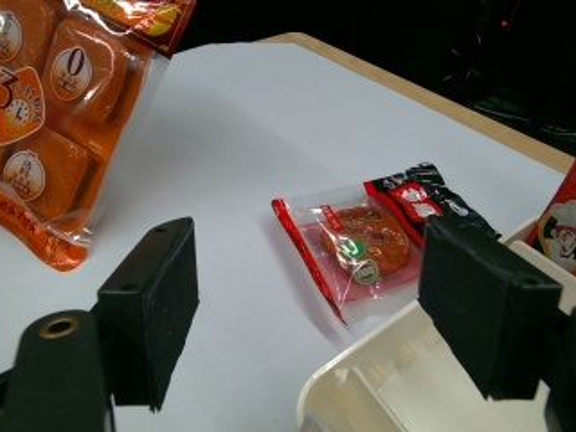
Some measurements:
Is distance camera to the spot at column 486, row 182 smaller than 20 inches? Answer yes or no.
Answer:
yes
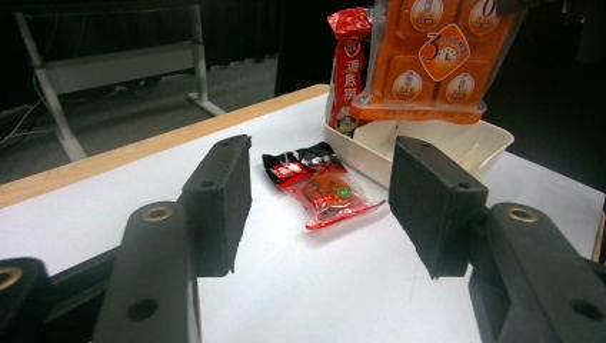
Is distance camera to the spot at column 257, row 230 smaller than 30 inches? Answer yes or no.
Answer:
yes
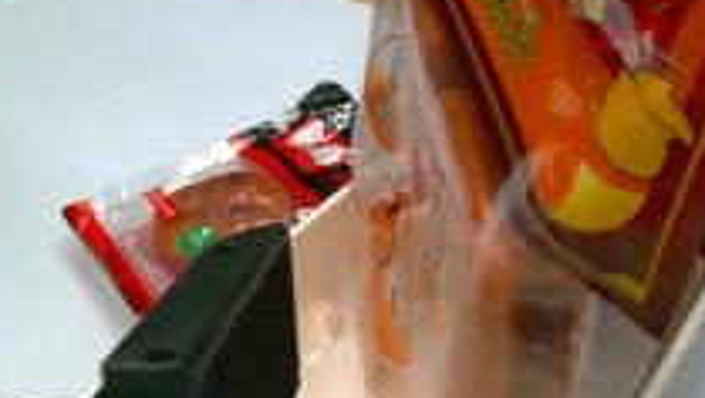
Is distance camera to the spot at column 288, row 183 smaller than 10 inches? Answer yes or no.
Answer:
no
